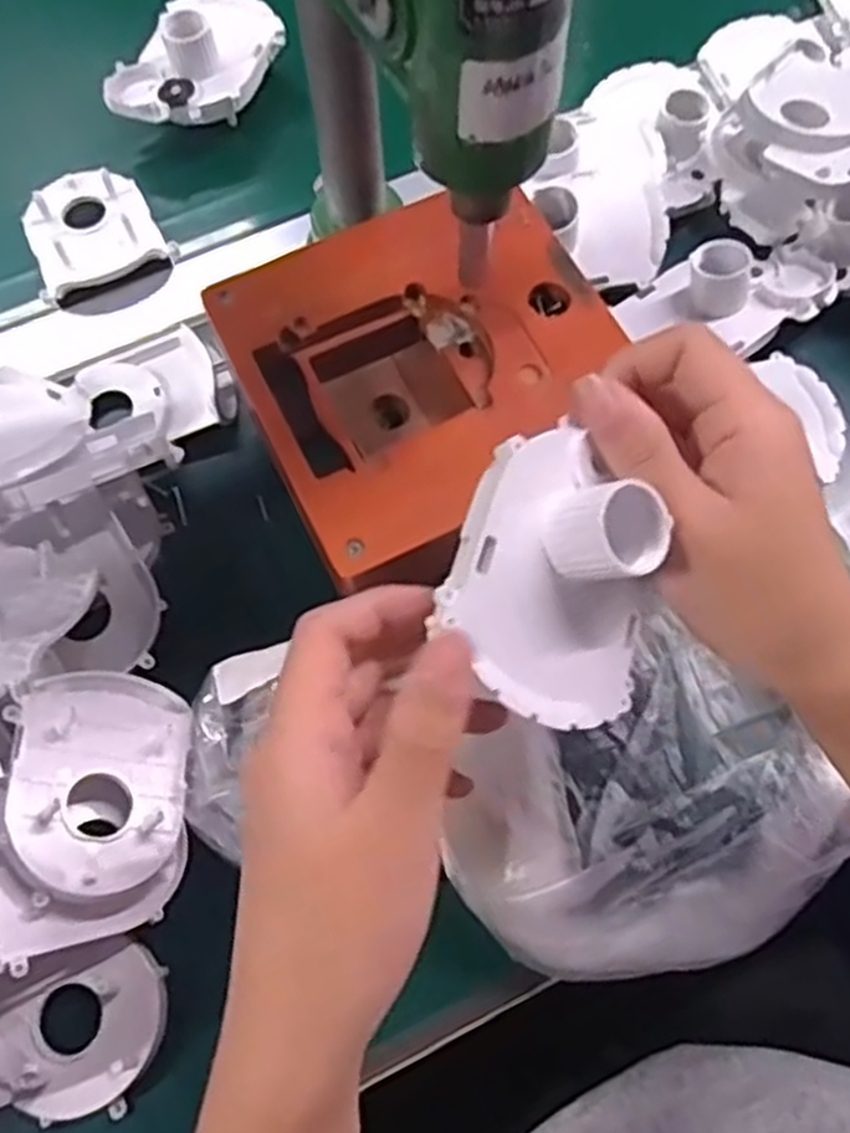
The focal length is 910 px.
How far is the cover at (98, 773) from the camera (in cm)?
34.7
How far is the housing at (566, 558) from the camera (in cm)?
26.7
